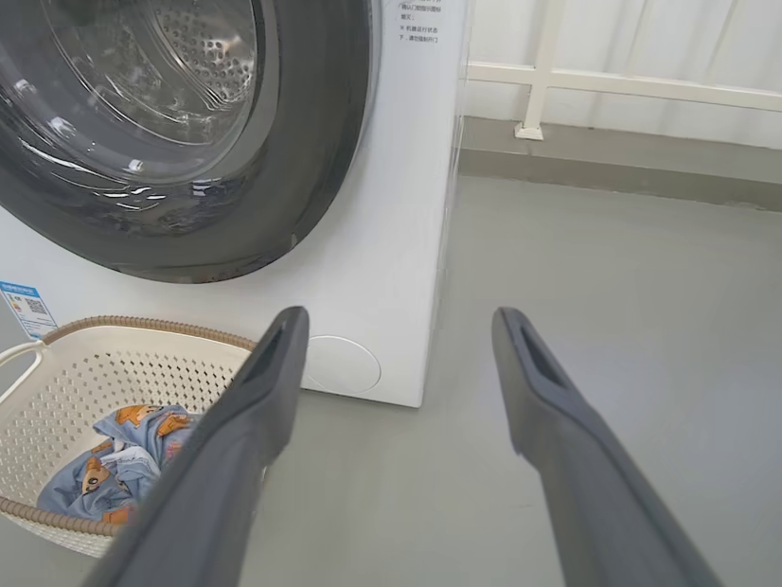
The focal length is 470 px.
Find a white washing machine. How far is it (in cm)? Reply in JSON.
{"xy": [405, 219], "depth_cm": 41.0}
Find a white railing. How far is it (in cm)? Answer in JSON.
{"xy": [726, 95], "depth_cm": 102.4}
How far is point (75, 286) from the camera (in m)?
0.55
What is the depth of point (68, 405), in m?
0.52
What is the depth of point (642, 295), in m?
0.78
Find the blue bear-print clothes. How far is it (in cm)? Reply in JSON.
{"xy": [121, 464], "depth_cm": 42.4}
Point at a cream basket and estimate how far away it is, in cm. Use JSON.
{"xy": [64, 397], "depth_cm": 51.8}
